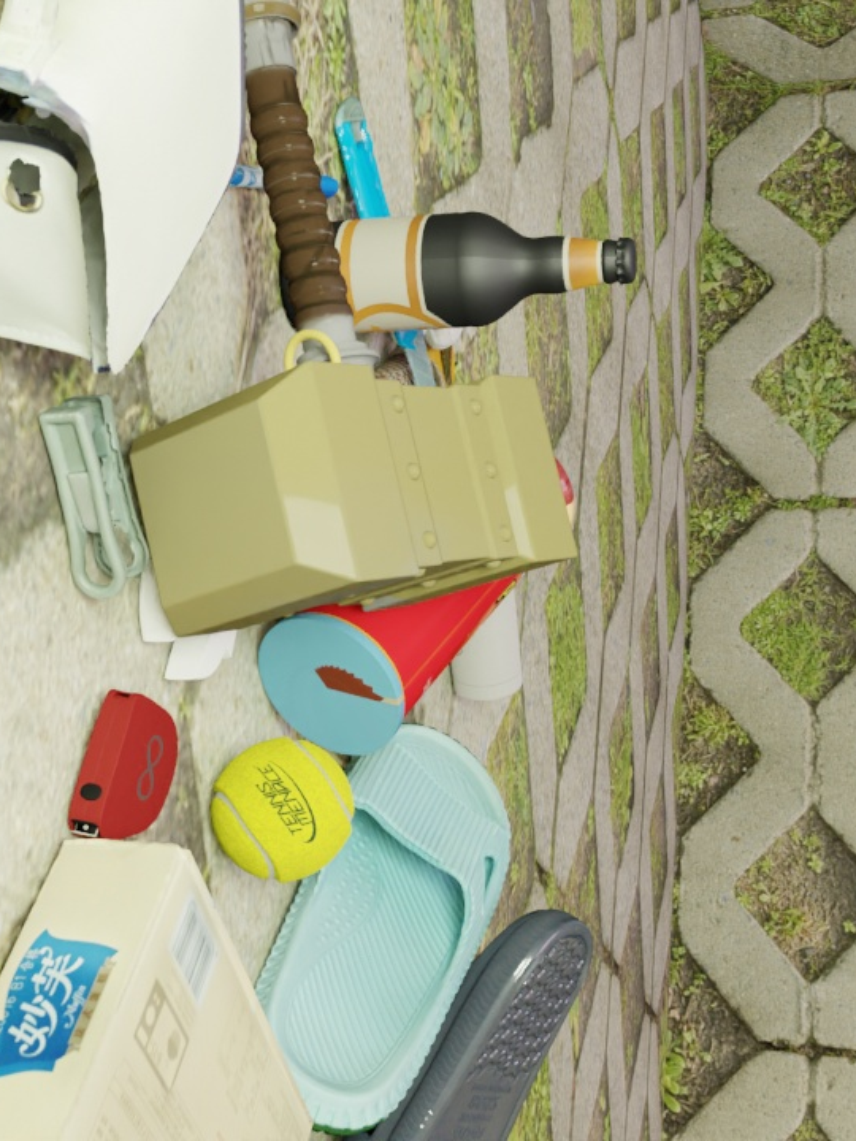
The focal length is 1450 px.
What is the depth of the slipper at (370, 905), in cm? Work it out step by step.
Opposite edges: (474, 756), (313, 1123)
Real size across the view ~ 21.5 cm
Size in the image = sqrt((474 - 313)**2 + (1123 - 756)**2) = 401 px
Depth = focal length * real size / size in the image = 1450 * 21.5 / 401 = 77.7 cm
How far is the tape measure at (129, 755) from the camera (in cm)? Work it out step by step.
Opposite edges: (144, 695), (102, 838)
Real size across the view ~ 5.9 cm
Size in the image = sqrt((144 - 102)**2 + (838 - 695)**2) = 149 px
Depth = focal length * real size / size in the image = 1450 * 5.9 / 149 = 57.4 cm
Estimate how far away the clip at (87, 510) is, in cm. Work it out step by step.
Opposite edges: (73, 397), (115, 594)
Real size across the view ~ 7.6 cm
Size in the image = sqrt((115 - 73)**2 + (594 - 397)**2) = 201 px
Depth = focal length * real size / size in the image = 1450 * 7.6 / 201 = 54.8 cm
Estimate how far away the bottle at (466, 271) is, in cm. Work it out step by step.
Opposite edges: (338, 273), (637, 260)
Real size across the view ~ 15.6 cm
Size in the image = sqrt((637 - 338)**2 + (273 - 260)**2) = 299 px
Depth = focal length * real size / size in the image = 1450 * 15.6 / 299 = 75.7 cm
